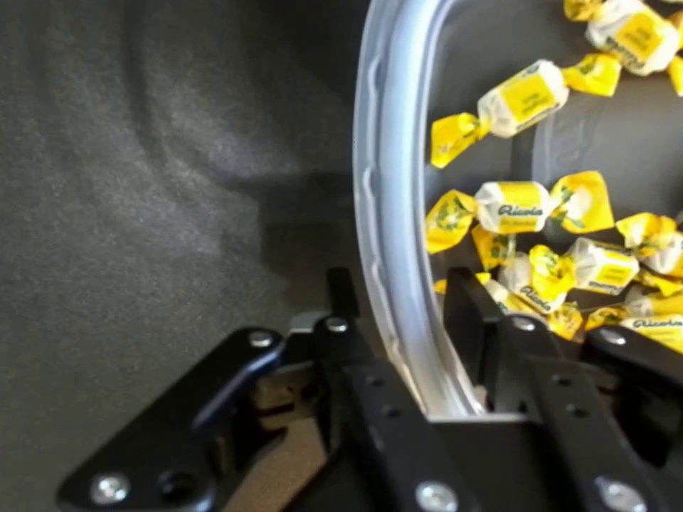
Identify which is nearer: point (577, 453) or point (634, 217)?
point (577, 453)

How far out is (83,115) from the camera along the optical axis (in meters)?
0.168

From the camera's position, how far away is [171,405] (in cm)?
9.6

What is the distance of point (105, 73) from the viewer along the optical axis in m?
0.165

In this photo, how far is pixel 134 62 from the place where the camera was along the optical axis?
164 millimetres

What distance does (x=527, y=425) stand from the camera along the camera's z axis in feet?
0.314

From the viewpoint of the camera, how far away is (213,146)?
17.5cm

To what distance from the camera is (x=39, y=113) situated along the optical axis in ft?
0.545

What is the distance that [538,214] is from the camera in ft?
0.597

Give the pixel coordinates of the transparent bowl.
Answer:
[395, 143]

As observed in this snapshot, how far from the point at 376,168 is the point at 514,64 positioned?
0.072 meters

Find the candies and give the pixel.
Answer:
[514,205]

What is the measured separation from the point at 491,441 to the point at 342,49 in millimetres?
128

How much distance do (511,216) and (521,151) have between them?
0.024 m

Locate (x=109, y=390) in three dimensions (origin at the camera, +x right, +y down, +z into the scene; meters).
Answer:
(-0.093, 0.054, 0.203)

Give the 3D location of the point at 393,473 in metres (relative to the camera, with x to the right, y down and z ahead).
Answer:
(0.007, 0.031, 0.074)

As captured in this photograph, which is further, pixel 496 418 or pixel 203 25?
pixel 203 25

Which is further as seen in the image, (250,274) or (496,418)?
(250,274)

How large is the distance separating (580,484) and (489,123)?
0.126 m
